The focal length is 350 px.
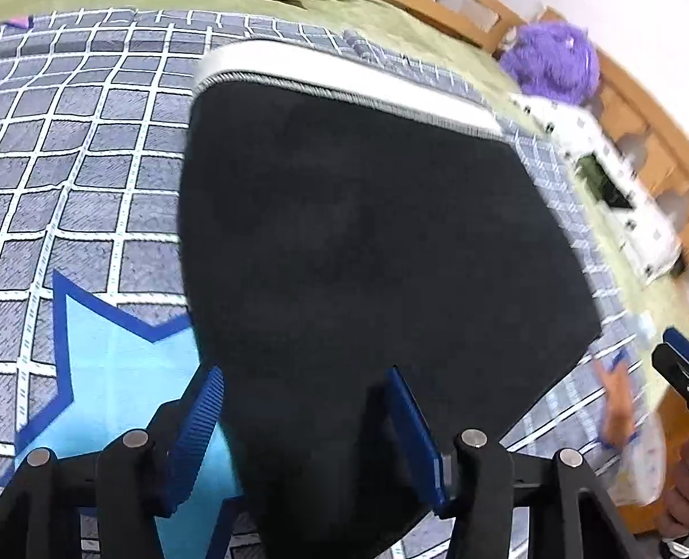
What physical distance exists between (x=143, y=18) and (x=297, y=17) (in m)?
0.29

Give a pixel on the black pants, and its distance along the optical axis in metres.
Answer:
[367,257], 0.175 metres

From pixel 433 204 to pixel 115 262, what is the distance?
0.19m

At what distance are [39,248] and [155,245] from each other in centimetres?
7.0

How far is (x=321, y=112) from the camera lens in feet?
0.65

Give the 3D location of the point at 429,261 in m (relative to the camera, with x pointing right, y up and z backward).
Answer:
(0.046, 0.010, -0.188)

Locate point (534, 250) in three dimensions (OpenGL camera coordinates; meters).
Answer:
(0.149, 0.022, -0.244)

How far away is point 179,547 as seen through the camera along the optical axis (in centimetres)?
10.0

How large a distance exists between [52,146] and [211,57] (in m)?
0.13

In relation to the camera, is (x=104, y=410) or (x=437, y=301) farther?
(x=437, y=301)

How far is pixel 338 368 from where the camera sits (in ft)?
0.45

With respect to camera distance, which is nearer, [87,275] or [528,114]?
[87,275]

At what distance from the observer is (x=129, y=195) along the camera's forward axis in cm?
17.9

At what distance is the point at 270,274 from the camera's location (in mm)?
158

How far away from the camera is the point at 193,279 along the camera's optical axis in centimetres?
15.9

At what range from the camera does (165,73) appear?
0.25m

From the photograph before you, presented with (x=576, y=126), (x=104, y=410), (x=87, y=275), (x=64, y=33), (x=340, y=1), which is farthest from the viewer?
(x=576, y=126)

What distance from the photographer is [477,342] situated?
6.74 inches
